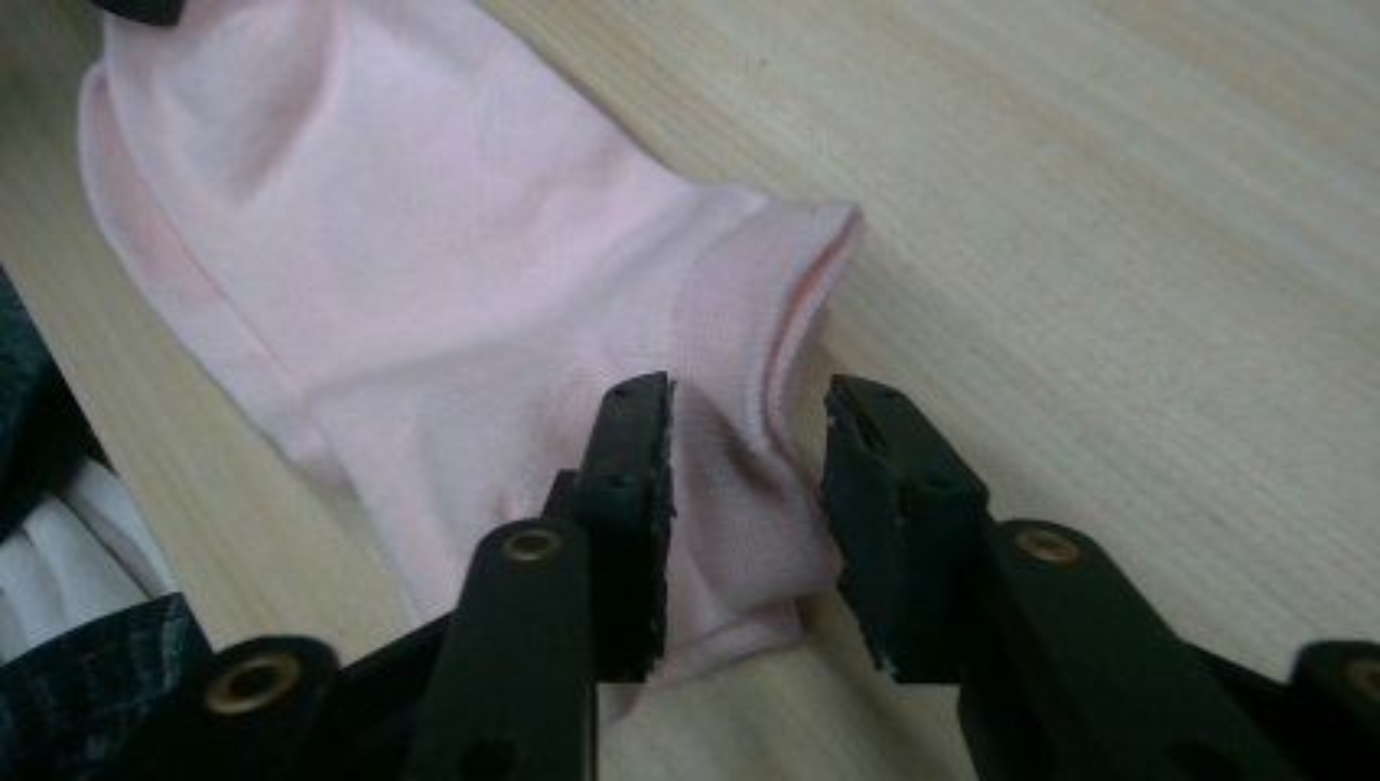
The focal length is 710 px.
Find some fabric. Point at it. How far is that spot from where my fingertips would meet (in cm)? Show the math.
Where the fingertips would meet: at (744, 431), depth ≈ 11.2 cm
Fabric: at (408, 245), depth ≈ 14.8 cm
Forward = object depth - fingertip depth = 14.8 - 11.2 = 3.6 cm
Right of the fingertips ≈ -6.8 cm
Down from the fingertips ≈ -3.7 cm
Total distance = √(forward² + right² + down²) = √(3.6² + (-6.8)² + (-3.7)²) = 8.5 cm
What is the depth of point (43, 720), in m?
0.161
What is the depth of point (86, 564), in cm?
20.6
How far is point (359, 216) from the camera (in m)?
0.151
